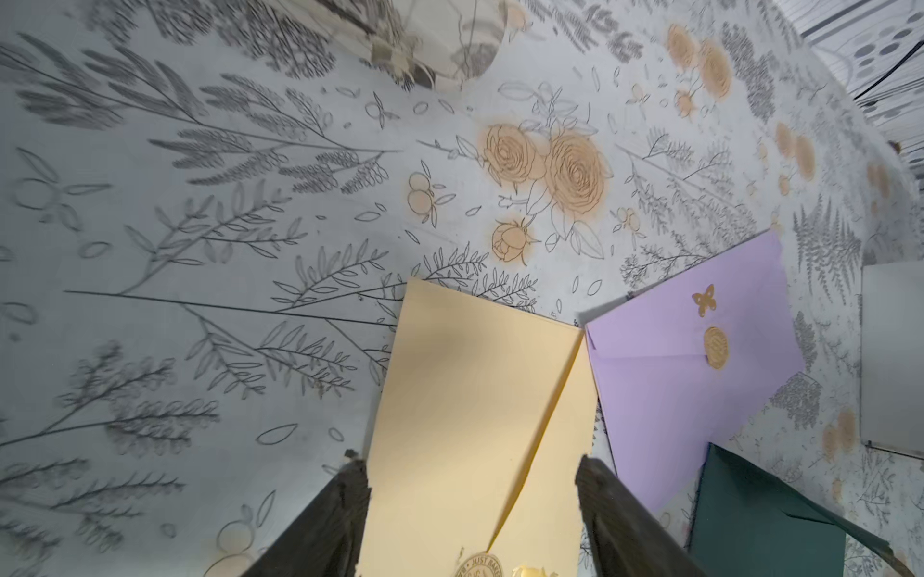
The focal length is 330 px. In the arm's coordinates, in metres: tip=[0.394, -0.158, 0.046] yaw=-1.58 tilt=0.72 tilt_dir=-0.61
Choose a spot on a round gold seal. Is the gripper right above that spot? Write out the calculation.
Round gold seal: at (713, 339)
Spot straight below the gripper: (427, 438)
Offset right in the image ≈ 0.198 m
Offset up in the image ≈ 0.033 m
Image right, in the arm's axes = (cos(yaw), sin(yaw)) = (cos(-1.58), sin(-1.58)) = (-0.009, -1.000)
Image up, in the arm's axes = (-sin(yaw), cos(yaw)) = (1.000, -0.009)
Move = offset right · image right + offset up · image up = 0.198 · (-0.009, -1.000) + 0.033 · (1.000, -0.009) = (0.031, -0.198) m
Target = tip + move = (0.394, -0.158) + (0.031, -0.198) = (0.425, -0.356) m
Distance to move = √(0.031² + (-0.198)²) = 0.200 m
Lined up (within 0.02 m)? 0.200 ≥ 0.02, so no
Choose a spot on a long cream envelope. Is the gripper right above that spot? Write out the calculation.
Long cream envelope: at (482, 435)
Spot straight below the gripper: (427, 438)
Offset right in the image ≈ 0.025 m
Offset up in the image ≈ -0.002 m
Image right, in the arm's axes = (cos(yaw), sin(yaw)) = (cos(-1.58), sin(-1.58)) = (-0.009, -1.000)
Image up, in the arm's axes = (-sin(yaw), cos(yaw)) = (1.000, -0.009)
Move = offset right · image right + offset up · image up = 0.025 · (-0.009, -1.000) + (-0.002) · (1.000, -0.009) = (-0.002, -0.025) m
Target = tip + move = (0.394, -0.158) + (-0.002, -0.025) = (0.392, -0.183) m
Distance to move = √((-0.002)² + (-0.025)²) = 0.025 m
Lined up (within 0.02 m)? 0.025 ≥ 0.02, so no
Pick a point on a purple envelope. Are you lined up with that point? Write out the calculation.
Purple envelope: at (675, 403)
Spot straight below the gripper: (427, 438)
Offset right in the image ≈ 0.153 m
Offset up in the image ≈ -0.002 m
Image right, in the arm's axes = (cos(yaw), sin(yaw)) = (cos(-1.58), sin(-1.58)) = (-0.009, -1.000)
Image up, in the arm's axes = (-sin(yaw), cos(yaw)) = (1.000, -0.009)
Move = offset right · image right + offset up · image up = 0.153 · (-0.009, -1.000) + (-0.002) · (1.000, -0.009) = (-0.003, -0.153) m
Target = tip + move = (0.394, -0.158) + (-0.003, -0.153) = (0.391, -0.311) m
Distance to move = √((-0.003)² + (-0.153)²) = 0.153 m
Lined up (within 0.02 m)? 0.153 ≥ 0.02, so no
